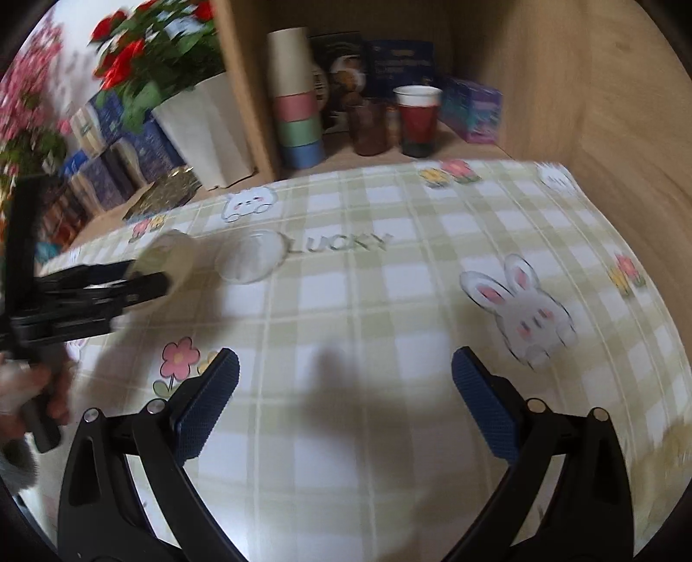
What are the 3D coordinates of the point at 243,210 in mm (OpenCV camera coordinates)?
(-124, -80, 297)

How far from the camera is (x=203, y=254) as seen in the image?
254mm

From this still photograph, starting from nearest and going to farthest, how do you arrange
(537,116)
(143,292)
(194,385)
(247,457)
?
1. (194,385)
2. (247,457)
3. (143,292)
4. (537,116)

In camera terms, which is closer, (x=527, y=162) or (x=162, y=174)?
(x=527, y=162)

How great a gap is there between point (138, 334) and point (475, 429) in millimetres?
284

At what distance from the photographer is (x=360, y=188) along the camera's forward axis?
0.294 metres

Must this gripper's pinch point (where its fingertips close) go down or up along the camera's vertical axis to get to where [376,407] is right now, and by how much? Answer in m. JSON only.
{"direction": "down", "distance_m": 0.039}

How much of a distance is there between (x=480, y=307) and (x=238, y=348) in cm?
17.8

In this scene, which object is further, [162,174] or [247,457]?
[162,174]

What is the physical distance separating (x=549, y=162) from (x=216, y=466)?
0.564 m

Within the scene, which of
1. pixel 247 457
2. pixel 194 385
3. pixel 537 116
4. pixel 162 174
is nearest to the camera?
pixel 194 385

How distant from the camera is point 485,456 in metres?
0.110

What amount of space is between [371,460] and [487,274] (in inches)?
6.34

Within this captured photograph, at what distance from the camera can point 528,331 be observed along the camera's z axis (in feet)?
0.511

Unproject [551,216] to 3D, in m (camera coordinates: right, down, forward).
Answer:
(0.235, -0.070, 0.233)

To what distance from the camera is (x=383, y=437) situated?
0.129 metres

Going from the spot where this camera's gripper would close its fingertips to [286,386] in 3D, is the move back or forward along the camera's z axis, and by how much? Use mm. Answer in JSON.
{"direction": "forward", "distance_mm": 27}

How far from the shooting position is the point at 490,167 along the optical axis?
30.7cm

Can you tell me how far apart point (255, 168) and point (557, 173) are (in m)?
0.507

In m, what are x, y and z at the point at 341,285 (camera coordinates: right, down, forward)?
(-0.004, 0.007, 0.204)

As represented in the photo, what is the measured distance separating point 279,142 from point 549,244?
388 millimetres

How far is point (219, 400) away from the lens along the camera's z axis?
0.087 meters

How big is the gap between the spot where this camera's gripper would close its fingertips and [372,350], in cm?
4.2

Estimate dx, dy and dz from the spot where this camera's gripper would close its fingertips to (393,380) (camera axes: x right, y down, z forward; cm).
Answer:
(2.7, 2.6, 2.2)

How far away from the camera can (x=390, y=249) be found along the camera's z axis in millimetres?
223

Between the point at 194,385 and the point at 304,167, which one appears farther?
the point at 304,167

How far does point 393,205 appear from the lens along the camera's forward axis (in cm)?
26.5
